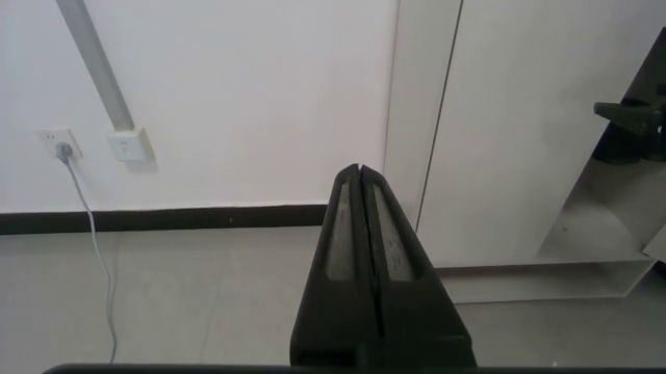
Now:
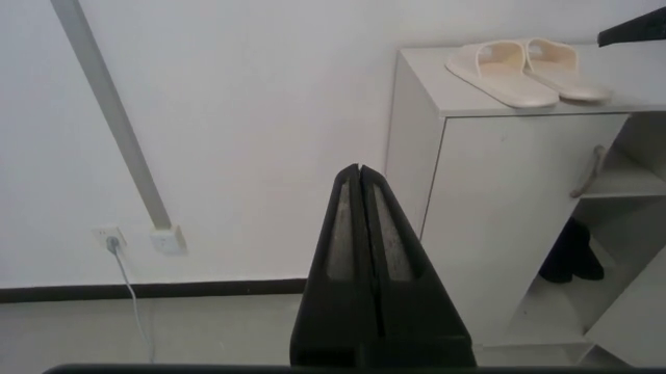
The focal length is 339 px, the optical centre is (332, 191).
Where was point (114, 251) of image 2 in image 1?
[67, 162]
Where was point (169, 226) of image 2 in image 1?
[131, 127]
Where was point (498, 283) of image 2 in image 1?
[543, 152]
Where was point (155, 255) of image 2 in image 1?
[118, 170]
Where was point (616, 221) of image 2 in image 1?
out of view
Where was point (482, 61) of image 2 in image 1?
out of view
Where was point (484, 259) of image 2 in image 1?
[527, 102]
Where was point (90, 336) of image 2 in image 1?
[39, 273]
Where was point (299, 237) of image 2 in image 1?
[289, 145]
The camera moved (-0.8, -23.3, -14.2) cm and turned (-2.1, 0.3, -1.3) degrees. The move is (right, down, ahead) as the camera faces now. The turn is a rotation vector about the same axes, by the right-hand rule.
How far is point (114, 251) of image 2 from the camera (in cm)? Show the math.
Same point in image 1: (67, 162)
Lens distortion: small
Corrected for the turn = (67, 162) rotated by (2.1, -0.3, 1.3) degrees = (64, 143)
Parallax in y = 143 − 251 = -108 px
Pixels from centre = 143 − 191 = -48 px
Depth = (focal length × move down − pixels from centre × move ahead) ÷ parallax = (339 × (-23.3) − (-48) × (-14.2)) ÷ (-108) = (-7898.7 − 681.6) ÷ (-108) = -8580.3 ÷ (-108) = 79.4 cm
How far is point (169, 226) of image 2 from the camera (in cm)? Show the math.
Same point in image 1: (131, 127)
Lens distortion: small
Corrected for the turn = (131, 127) rotated by (2.1, -0.3, 1.3) degrees = (129, 109)
Parallax in y = 109 − 226 = -117 px
Pixels from centre = 109 − 191 = -82 px
Depth = (focal length × move down − pixels from centre × move ahead) ÷ parallax = (339 × (-23.3) − (-82) × (-14.2)) ÷ (-117) = (-7898.7 − 1164.4) ÷ (-117) = -9063.1 ÷ (-117) = 77.5 cm
